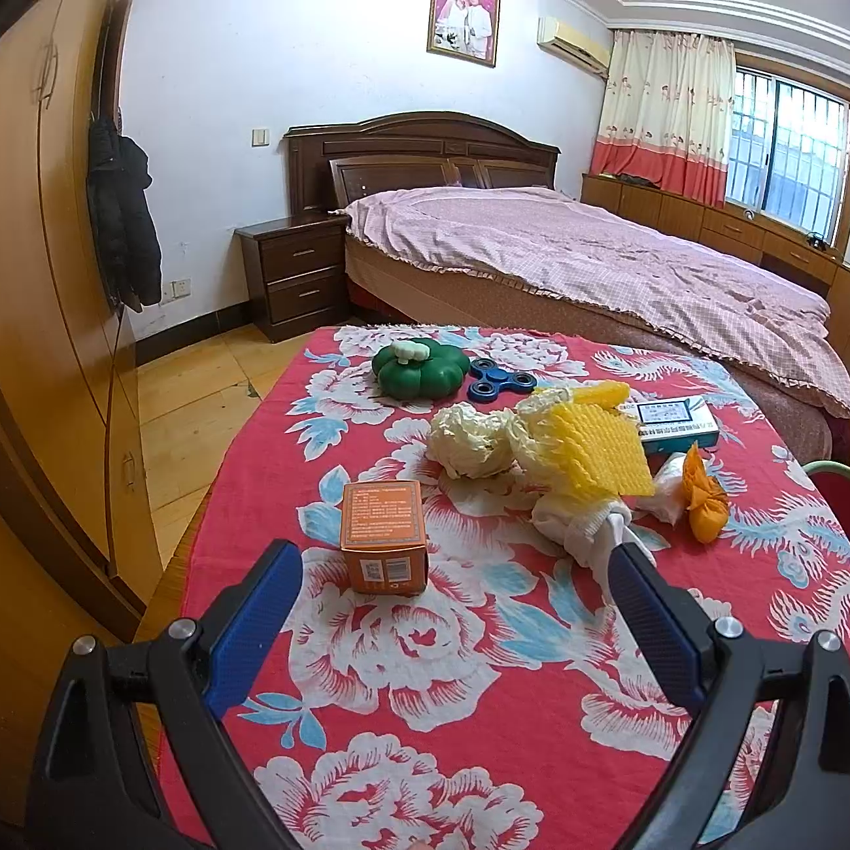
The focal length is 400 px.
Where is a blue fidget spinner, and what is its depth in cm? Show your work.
Position in the image: (501, 383)
Edges: (474, 380), (533, 388)
Size in the image = √((533 - 474)² + (388 - 380)²) = 60 px
Actual size ≈ 5.8 cm
Depth = focal length × actual size / size in the image = 400 × 5.8 / 60 = 38.7 cm
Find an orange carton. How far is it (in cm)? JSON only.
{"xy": [385, 533], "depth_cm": 19.8}
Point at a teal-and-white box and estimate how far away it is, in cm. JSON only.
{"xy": [675, 425], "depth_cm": 30.1}
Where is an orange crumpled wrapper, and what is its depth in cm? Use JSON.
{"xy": [705, 501], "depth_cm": 24.6}
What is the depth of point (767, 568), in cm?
22.2
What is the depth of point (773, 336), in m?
0.69
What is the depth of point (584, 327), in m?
0.93
